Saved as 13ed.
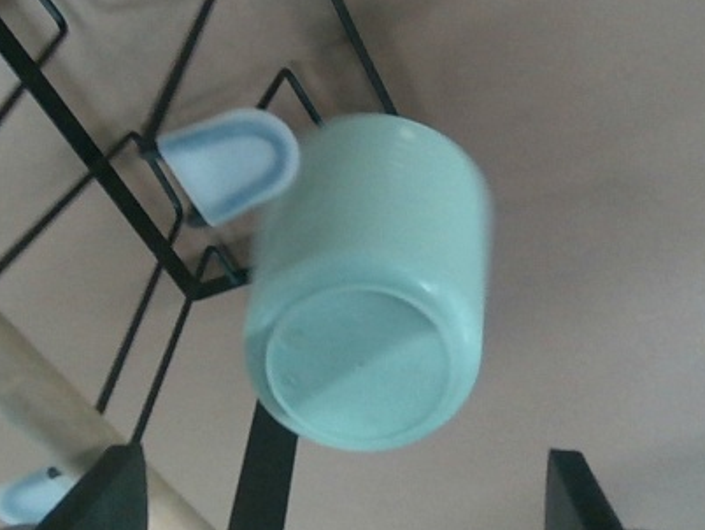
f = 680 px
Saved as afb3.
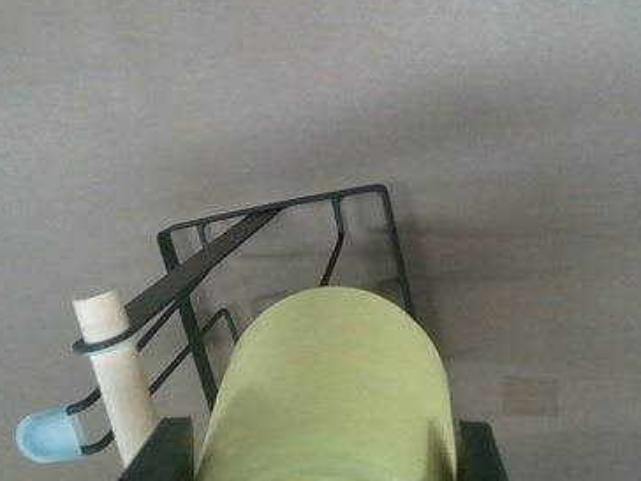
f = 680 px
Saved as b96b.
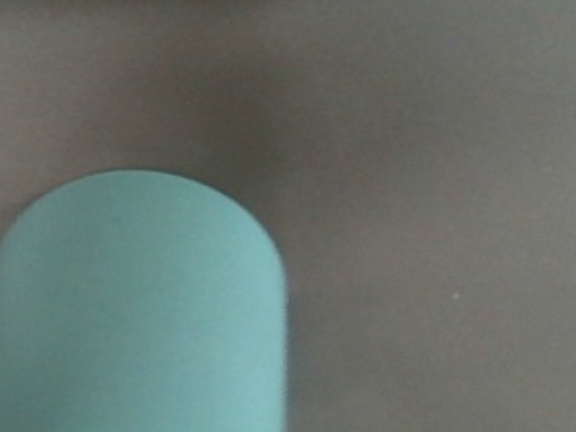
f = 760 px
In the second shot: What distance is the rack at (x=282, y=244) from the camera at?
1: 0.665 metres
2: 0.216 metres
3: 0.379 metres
3
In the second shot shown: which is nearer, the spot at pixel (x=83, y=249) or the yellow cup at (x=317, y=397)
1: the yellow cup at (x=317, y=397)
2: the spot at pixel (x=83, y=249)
1
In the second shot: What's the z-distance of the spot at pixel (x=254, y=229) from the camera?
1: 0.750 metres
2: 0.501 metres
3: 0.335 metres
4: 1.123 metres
3
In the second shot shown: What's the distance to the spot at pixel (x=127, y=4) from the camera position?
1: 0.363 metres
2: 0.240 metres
1
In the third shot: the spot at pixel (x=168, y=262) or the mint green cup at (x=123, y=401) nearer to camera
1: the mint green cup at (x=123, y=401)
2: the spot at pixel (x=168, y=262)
1
